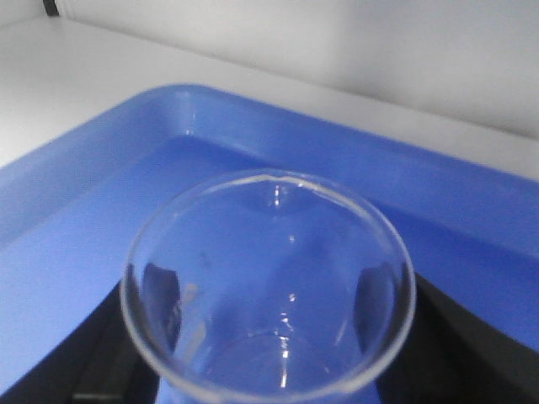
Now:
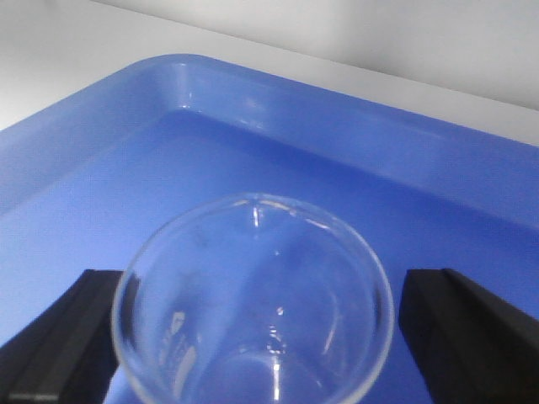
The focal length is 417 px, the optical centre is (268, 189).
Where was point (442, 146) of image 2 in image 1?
[432, 172]
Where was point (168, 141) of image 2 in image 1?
[171, 167]
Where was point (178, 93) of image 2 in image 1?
[180, 120]
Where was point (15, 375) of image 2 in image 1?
on the gripper
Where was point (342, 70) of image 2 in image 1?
[336, 96]
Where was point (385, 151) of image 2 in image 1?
[378, 177]
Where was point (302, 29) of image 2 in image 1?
[298, 58]
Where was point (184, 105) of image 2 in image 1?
[186, 131]
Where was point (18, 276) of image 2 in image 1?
[28, 300]
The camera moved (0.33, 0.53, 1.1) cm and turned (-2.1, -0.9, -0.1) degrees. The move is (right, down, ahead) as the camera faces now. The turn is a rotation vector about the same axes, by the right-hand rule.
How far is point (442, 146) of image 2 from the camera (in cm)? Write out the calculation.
Match in image 1: (432, 172)
Lens distortion: small
With the camera's turn undone = (432, 172) rotated by (2.1, 0.9, 0.1) degrees = (440, 157)
Disparity in y = 157 - 146 = 11 px
Pixels from centre = 157 - 189 = -32 px
Depth = (focal length · move down - pixels from centre · move ahead) / disparity = (417 · 0.53 - (-32) · 1.1) / 11 = (221.01 - (-35.2)) / 11 = 256.21 / 11 = 23.3 cm
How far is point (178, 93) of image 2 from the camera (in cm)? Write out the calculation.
Match in image 1: (180, 120)
Lens distortion: small
With the camera's turn undone = (180, 120) rotated by (2.1, 0.9, 0.1) degrees = (186, 104)
Disparity in y = 104 - 93 = 11 px
Pixels from centre = 104 - 189 = -85 px
Depth = (focal length · move down - pixels from centre · move ahead) / disparity = (417 · 0.53 - (-85) · 1.1) / 11 = (221.01 - (-93.5)) / 11 = 314.51 / 11 = 28.6 cm
